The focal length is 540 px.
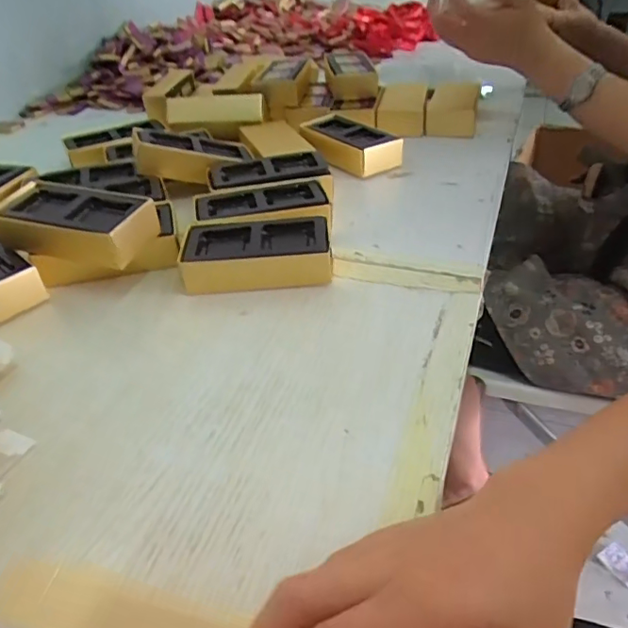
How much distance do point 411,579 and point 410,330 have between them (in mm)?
207

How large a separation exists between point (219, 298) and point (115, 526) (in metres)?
0.191

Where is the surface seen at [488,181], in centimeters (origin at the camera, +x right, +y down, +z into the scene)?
(17.4, -13.1, 53.9)

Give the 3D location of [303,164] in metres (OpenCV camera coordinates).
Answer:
(-0.011, -0.146, 0.529)

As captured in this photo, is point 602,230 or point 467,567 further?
point 602,230

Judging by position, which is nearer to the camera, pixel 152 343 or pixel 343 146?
pixel 152 343

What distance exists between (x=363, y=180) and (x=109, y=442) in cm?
37.0

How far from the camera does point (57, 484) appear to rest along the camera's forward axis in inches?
11.66

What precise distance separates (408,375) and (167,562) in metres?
0.174

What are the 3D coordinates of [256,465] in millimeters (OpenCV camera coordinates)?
(-32, 83, 298)

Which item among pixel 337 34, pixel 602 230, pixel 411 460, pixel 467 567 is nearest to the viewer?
pixel 467 567

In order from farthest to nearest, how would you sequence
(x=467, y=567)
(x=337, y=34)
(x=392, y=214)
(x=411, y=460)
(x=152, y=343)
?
(x=337, y=34)
(x=392, y=214)
(x=152, y=343)
(x=411, y=460)
(x=467, y=567)

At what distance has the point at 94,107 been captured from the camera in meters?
0.820

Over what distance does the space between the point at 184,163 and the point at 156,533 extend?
369 millimetres

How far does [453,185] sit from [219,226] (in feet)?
0.812

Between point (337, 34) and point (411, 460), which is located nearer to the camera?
point (411, 460)

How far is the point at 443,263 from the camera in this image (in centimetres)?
43.5

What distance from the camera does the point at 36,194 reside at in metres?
0.439

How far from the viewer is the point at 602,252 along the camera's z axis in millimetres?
716

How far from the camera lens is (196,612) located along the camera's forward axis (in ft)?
0.700

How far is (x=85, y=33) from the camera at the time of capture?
35.44 inches

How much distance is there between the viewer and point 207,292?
1.388ft

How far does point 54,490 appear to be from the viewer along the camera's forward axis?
292 mm
